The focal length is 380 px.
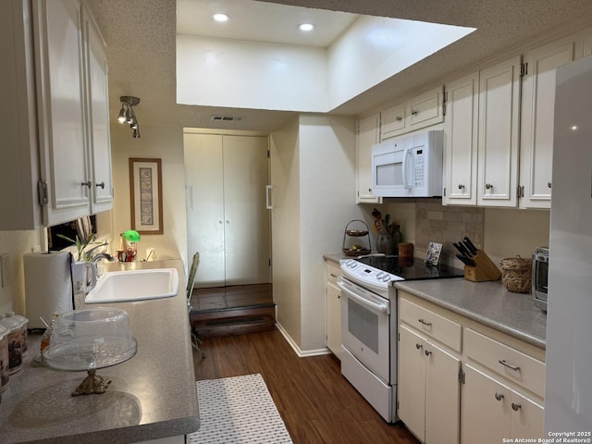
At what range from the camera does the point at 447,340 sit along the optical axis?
1.91 m

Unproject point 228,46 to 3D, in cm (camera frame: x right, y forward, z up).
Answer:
(-53, 300, 138)

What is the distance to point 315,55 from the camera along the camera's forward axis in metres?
3.25

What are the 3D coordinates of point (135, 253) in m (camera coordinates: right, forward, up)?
(-1.54, 3.66, -0.31)

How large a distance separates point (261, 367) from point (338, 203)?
160 centimetres

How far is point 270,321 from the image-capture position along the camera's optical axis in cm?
431

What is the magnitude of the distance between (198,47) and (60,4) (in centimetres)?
197

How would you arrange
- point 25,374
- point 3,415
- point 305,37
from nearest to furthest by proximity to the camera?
point 3,415 < point 25,374 < point 305,37

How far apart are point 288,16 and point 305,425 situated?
2744 millimetres

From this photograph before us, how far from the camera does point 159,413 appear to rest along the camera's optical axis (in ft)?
3.21

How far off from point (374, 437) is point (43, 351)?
6.35 ft

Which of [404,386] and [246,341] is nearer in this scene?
[404,386]

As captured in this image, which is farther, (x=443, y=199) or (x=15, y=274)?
(x=443, y=199)

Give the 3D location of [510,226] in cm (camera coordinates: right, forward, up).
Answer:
(128, 229, -2)

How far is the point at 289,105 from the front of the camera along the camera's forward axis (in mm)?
3215

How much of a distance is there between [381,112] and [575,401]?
2.47 metres

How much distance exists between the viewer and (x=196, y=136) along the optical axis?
17.6 ft

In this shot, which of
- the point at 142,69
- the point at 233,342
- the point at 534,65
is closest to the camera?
the point at 534,65

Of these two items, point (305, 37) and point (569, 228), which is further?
point (305, 37)

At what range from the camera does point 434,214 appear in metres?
2.97

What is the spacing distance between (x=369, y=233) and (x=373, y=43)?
1.66 metres

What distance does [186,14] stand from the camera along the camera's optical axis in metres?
2.57

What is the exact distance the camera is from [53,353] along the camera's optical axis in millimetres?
1110
